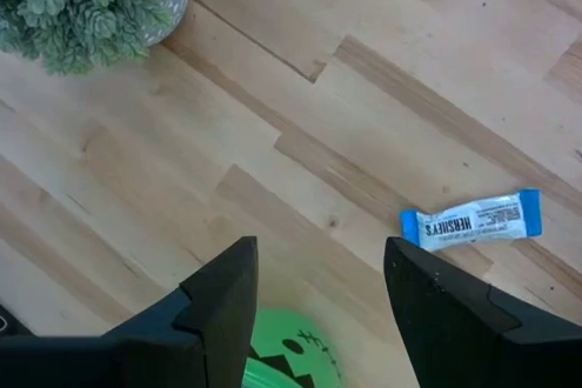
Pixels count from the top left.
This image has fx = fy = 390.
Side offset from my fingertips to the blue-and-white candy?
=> 11.1 cm right.
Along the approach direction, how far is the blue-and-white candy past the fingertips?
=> Approx. 14.6 cm.
